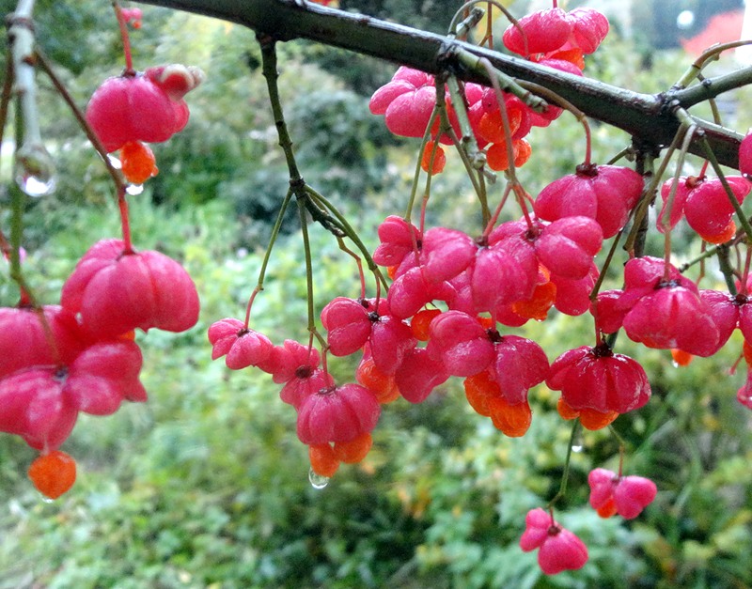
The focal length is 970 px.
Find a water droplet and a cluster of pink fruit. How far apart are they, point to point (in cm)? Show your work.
Water droplet: at (35, 170), depth ~ 9.2 cm
Cluster of pink fruit: at (482, 101), depth ~ 13.7 cm
Gap in the image plane ~ 5.0 cm
Depth gap = 13.7 - 9.2 = 4.5 cm
Straight-line distance = sqrt(gap in the image plane**2 + depth gap**2) = sqrt(5.0**2 + 4.5**2) = 6.7 cm
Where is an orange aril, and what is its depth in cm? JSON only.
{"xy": [377, 381], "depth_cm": 14.3}
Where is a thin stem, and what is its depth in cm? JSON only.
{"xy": [671, 199], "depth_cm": 11.6}
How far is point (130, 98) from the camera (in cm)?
12.5
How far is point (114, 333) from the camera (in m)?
0.109
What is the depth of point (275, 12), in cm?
13.0
